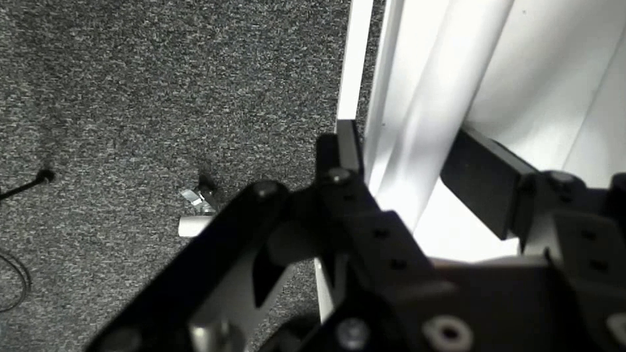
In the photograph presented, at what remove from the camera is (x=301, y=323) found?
119.5 cm

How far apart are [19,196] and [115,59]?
379 mm

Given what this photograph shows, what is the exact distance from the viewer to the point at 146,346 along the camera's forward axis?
8.1cm

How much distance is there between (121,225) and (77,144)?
20.2cm

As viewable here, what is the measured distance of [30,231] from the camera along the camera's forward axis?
3.226 ft

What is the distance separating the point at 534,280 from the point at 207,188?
89.3 cm

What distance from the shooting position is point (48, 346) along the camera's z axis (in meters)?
1.188

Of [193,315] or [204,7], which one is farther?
[204,7]

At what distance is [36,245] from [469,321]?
1.126 meters

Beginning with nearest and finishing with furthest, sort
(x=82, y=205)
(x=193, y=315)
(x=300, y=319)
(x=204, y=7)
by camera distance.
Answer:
(x=193, y=315)
(x=204, y=7)
(x=82, y=205)
(x=300, y=319)

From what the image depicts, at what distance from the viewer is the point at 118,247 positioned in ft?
3.348

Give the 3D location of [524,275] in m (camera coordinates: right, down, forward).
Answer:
(0.044, 0.021, 0.093)

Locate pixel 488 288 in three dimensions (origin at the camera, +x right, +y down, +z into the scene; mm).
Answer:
(35, 22, 90)

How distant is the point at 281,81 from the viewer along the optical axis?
0.823 m

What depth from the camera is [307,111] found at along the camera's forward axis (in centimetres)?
85.9

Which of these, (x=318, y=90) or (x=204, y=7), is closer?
(x=204, y=7)

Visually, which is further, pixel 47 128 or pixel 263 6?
pixel 47 128

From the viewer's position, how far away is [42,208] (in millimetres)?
952

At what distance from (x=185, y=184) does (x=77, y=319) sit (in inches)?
19.75

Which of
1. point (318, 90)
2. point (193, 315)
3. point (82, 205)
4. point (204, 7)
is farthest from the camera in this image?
point (82, 205)

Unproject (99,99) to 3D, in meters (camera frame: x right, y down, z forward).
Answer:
(-0.385, -0.139, 0.828)

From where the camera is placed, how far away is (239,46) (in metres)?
0.785

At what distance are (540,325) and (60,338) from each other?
133.8 cm
